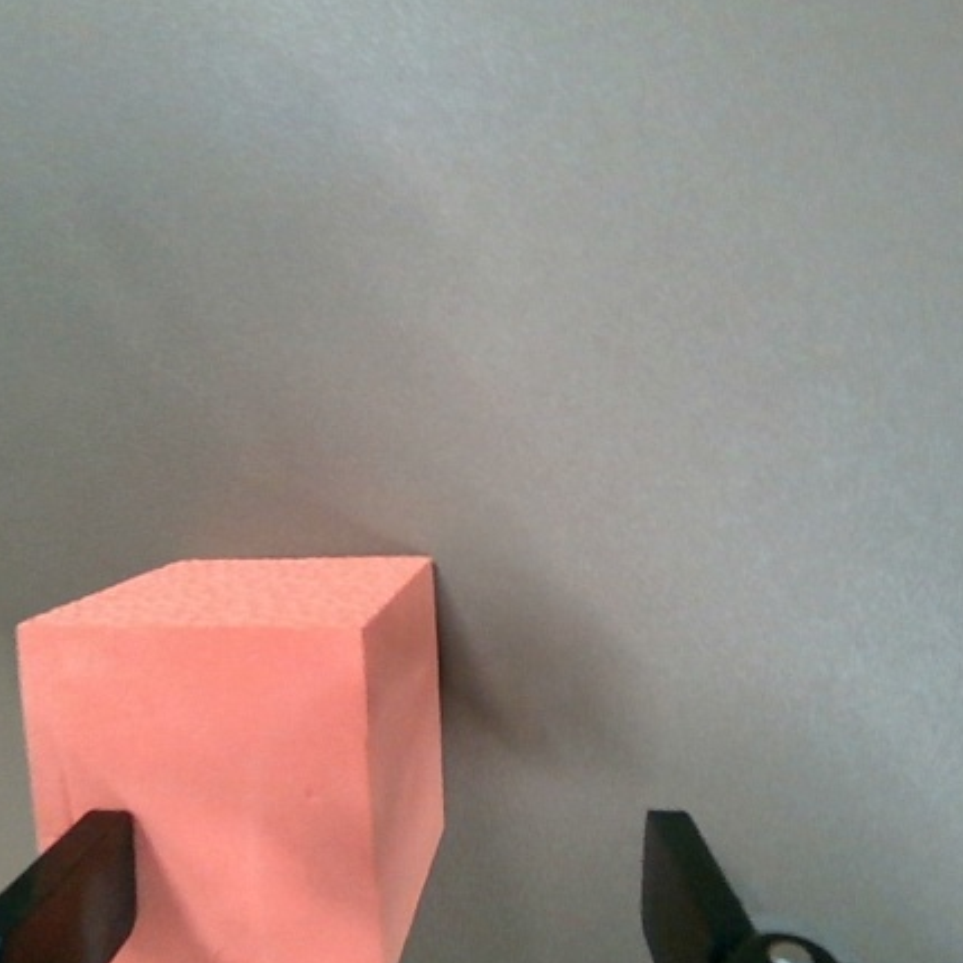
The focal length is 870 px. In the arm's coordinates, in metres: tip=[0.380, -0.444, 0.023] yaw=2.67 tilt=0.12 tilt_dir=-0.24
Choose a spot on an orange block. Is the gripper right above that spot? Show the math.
Orange block: at (247, 704)
Going straight down, the gripper lands at: (391, 852)
Error right in the image ≈ -0.018 m
Error up in the image ≈ 0.037 m
Image right, in the arm's axes = (cos(yaw), sin(yaw)) = (cos(2.67), sin(2.67)) = (-0.891, 0.454)
Image up, in the arm's axes = (-sin(yaw), cos(yaw)) = (-0.454, -0.891)
Move = error right × image right + error up × image up = -0.018 × (-0.891, 0.454) + 0.037 × (-0.454, -0.891) = (-0.001, -0.041) m
New position = tip + move = (0.380, -0.444) + (-0.001, -0.041) = (0.379, -0.485) m
Distance to move = √((-0.001)² + (-0.041)²) = 0.041 m
Lined up (within 0.02 m)? 0.041 ≥ 0.02, so no
